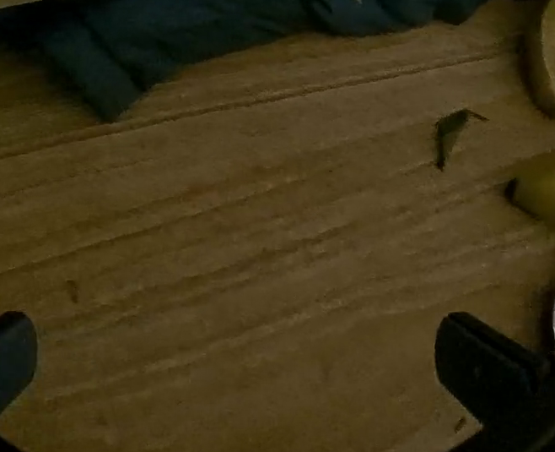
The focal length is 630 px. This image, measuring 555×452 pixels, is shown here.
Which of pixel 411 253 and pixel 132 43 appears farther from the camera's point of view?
pixel 411 253

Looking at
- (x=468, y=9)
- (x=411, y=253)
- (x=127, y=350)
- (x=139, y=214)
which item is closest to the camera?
(x=127, y=350)

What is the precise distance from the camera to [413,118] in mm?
298

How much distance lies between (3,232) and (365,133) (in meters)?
0.165

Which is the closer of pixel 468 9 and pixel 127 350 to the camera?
pixel 127 350

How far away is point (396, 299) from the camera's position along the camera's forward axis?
0.838 feet

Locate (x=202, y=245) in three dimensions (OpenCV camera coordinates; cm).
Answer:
(-2.9, 0.8, 24.3)

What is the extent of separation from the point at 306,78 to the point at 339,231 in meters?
0.079

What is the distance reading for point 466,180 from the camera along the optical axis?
29.1 cm

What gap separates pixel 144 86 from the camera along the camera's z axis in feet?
0.834

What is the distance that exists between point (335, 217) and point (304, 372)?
0.068 m

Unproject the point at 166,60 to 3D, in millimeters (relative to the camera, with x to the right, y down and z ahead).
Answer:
(-45, -68, 249)

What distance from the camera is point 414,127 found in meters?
0.296

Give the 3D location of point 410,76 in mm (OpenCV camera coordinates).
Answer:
(69, -75, 309)

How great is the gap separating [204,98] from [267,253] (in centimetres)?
7.6

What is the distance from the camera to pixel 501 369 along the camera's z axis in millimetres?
120

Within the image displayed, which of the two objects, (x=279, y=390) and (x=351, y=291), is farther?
(x=351, y=291)

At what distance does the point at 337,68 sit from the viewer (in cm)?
29.9

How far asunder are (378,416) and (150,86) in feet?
0.539

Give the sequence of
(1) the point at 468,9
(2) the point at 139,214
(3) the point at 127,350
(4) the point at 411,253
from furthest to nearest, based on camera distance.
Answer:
(1) the point at 468,9 → (4) the point at 411,253 → (2) the point at 139,214 → (3) the point at 127,350

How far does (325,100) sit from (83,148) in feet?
0.373

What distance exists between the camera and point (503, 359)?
12.0cm

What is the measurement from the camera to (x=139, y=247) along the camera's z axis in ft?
0.773
